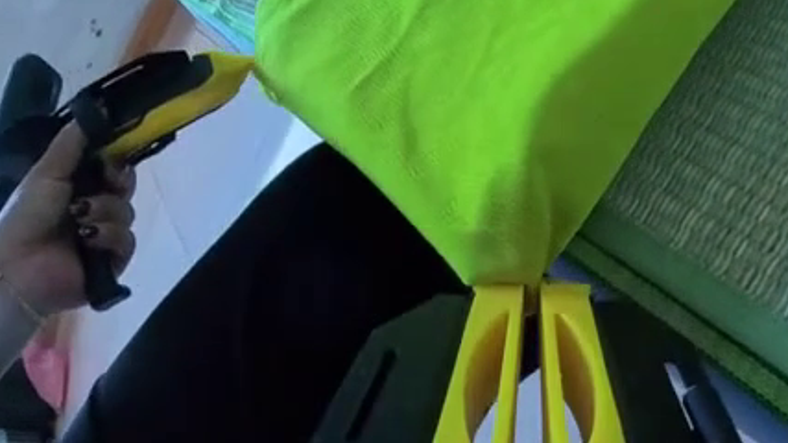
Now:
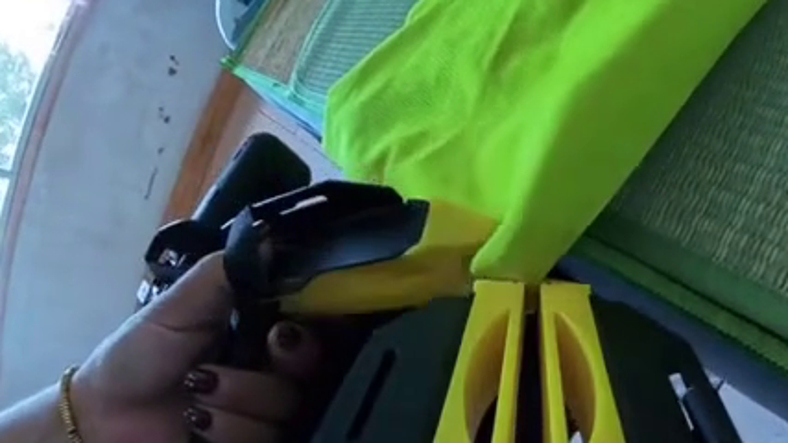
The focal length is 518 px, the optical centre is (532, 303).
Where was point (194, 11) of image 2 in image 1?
out of view
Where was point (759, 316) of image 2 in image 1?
[718, 318]
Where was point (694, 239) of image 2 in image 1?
[651, 218]
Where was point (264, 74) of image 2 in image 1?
out of view
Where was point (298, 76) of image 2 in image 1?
out of view
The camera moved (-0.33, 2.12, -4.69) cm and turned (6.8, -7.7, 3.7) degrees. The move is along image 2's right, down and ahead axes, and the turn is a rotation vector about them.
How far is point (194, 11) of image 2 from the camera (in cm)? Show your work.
Same point in image 1: out of view, so can't triangulate
Depth by eye ≈ 307.4 cm
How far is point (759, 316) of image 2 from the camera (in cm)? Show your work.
Same point in image 1: (718, 318)
Lens distortion: too large to triangulate
Depth by eye ≈ 27.6 cm
